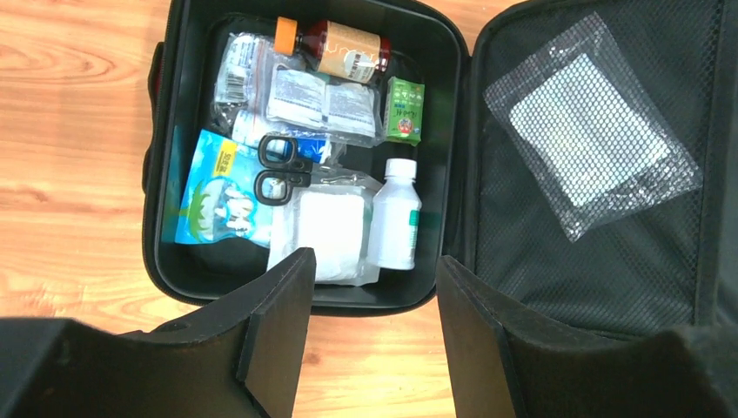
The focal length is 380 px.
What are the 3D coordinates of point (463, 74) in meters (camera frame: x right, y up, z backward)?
(0.073, 0.115, -0.310)

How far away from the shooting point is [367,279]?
0.354 m

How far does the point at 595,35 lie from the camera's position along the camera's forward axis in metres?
0.249

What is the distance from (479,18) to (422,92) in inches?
5.07

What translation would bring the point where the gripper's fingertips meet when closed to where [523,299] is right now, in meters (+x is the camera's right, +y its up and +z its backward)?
(0.105, -0.042, -0.114)

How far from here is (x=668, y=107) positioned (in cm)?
22.9

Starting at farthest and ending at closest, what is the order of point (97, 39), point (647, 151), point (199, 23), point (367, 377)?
point (367, 377) → point (97, 39) → point (199, 23) → point (647, 151)

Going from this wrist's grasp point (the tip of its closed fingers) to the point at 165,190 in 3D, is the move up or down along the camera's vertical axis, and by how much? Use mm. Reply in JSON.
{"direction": "up", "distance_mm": 34}

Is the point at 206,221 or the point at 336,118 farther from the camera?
the point at 336,118

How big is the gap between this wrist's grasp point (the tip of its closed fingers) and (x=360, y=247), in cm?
19.6

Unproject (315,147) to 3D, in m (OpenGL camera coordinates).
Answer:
(-0.053, 0.057, -0.328)

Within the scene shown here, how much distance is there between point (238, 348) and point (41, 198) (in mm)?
344

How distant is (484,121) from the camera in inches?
11.29

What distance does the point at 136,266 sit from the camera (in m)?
0.324

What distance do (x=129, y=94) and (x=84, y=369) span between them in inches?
14.08

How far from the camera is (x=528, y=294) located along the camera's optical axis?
0.860 ft

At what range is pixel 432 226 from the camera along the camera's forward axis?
327 mm

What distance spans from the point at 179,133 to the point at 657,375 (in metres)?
0.302

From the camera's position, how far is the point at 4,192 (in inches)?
11.71

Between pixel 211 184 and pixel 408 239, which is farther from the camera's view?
pixel 408 239

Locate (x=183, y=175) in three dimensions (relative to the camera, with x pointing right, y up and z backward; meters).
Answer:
(-0.153, 0.030, -0.297)

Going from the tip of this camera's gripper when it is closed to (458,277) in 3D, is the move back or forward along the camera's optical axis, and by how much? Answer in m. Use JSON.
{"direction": "back", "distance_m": 0.035}

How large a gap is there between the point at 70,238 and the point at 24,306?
6.4 centimetres

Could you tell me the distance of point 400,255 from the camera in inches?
13.14

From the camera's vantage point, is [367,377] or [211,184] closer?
[211,184]

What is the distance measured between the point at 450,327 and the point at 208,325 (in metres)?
0.072

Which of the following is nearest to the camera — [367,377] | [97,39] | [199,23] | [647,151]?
[647,151]
